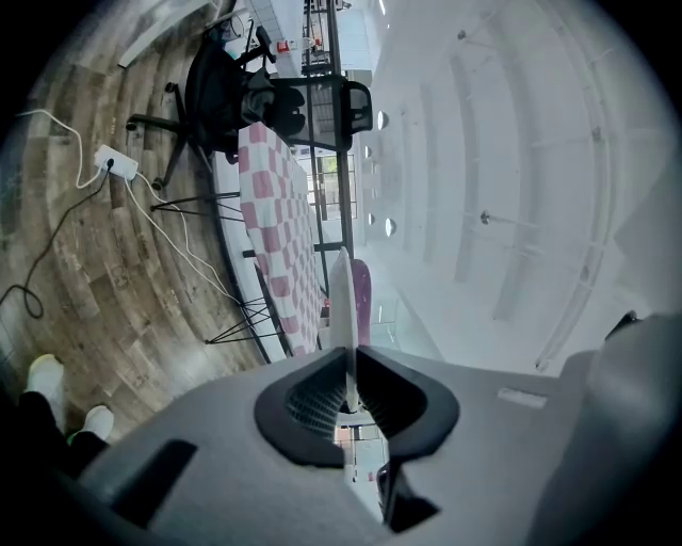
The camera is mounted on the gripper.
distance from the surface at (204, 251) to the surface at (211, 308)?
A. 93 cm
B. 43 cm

B. 43 cm

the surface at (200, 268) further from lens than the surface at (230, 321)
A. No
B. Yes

A. No

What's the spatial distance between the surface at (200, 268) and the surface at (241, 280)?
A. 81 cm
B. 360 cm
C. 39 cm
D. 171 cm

C. 39 cm

